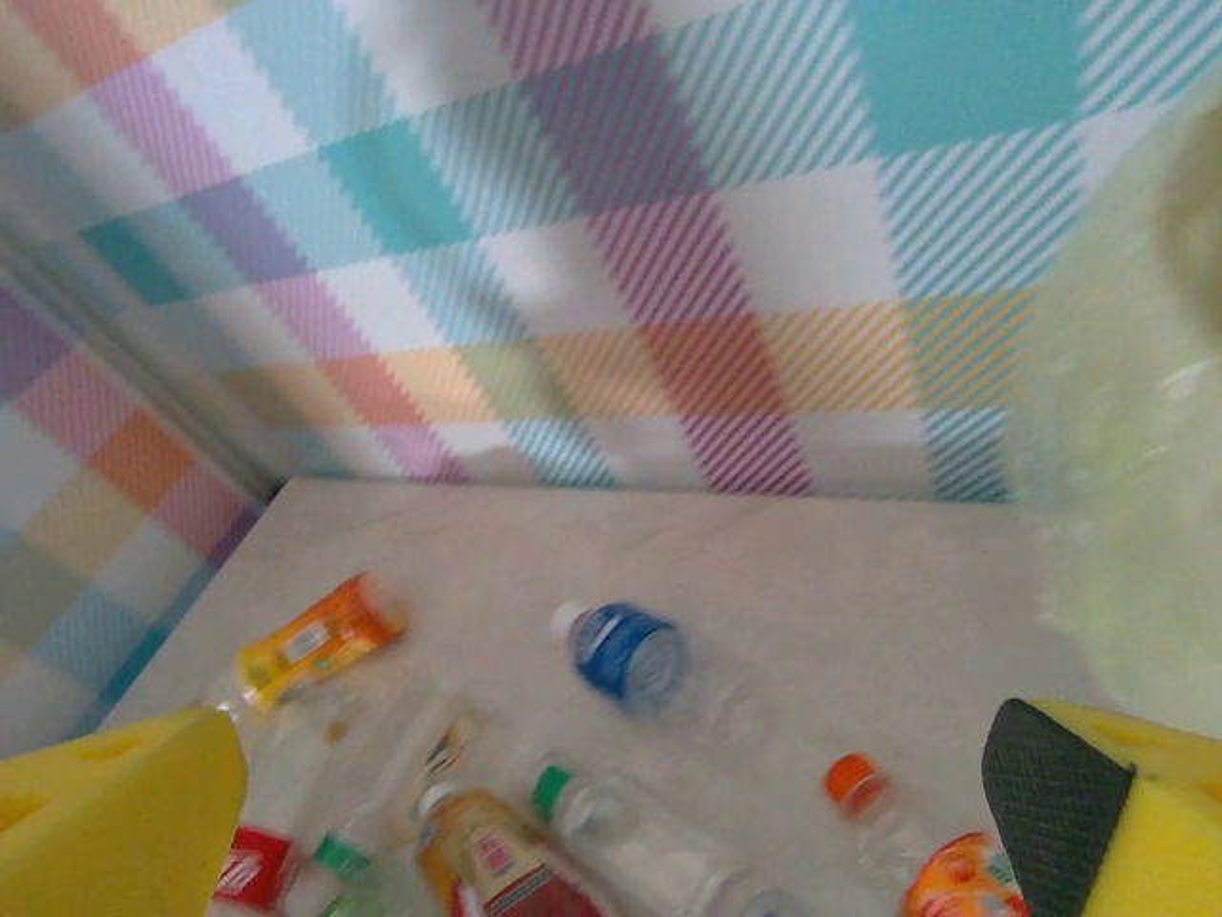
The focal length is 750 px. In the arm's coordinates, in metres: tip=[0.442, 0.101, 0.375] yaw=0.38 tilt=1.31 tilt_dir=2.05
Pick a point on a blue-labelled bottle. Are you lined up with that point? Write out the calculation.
Blue-labelled bottle: pixel (631, 652)
Where the gripper would land if lowered vertically: below the picture
Offset right in the picture: about -0.099 m
Offset up in the picture: about 0.221 m
Picture right, in the arm's axes = (cos(yaw), sin(yaw)) = (cos(0.38), sin(0.38)) = (0.929, 0.371)
Picture up, in the arm's axes = (-sin(yaw), cos(yaw)) = (-0.371, 0.929)
Move = offset right * picture right + offset up * picture up = -0.099 * (0.929, 0.371) + 0.221 * (-0.371, 0.929) = (-0.174, 0.169) m
Target = tip + move = (0.442, 0.101) + (-0.174, 0.169) = (0.268, 0.270) m
Distance to move = sqrt((-0.174)^2 + 0.169^2) = 0.243 m
Lined up (within 0.02 m)? 0.243 >= 0.02, so no
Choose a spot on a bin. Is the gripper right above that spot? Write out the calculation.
Bin: pixel (1146, 421)
Where the gripper would land if lowered vertically: below the picture
Offset right in the picture: about 0.112 m
Offset up in the picture: about 0.095 m
Picture right, in the arm's axes = (cos(yaw), sin(yaw)) = (cos(0.38), sin(0.38)) = (0.929, 0.371)
Picture up, in the arm's axes = (-sin(yaw), cos(yaw)) = (-0.371, 0.929)
Move = offset right * picture right + offset up * picture up = 0.112 * (0.929, 0.371) + 0.095 * (-0.371, 0.929) = (0.069, 0.130) m
Target = tip + move = (0.442, 0.101) + (0.069, 0.130) = (0.511, 0.231) m
Distance to move = sqrt(0.069^2 + 0.130^2) = 0.147 m
Lined up (within 0.02 m)? 0.147 >= 0.02, so no
